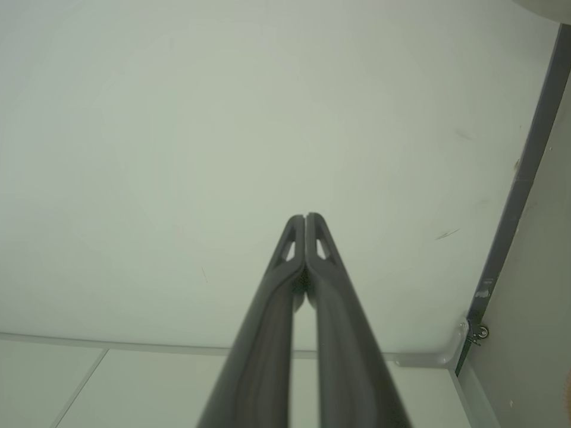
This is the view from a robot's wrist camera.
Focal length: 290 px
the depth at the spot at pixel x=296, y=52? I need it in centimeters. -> 60.7 centimeters.
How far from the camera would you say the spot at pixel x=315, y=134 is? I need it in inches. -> 26.9 inches.
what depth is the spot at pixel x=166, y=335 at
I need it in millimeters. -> 1021 millimeters.
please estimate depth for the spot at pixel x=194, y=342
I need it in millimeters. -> 1026 millimeters.
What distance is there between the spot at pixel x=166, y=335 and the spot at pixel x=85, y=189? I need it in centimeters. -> 56.2 centimeters.
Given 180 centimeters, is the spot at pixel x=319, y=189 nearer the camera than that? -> Yes.
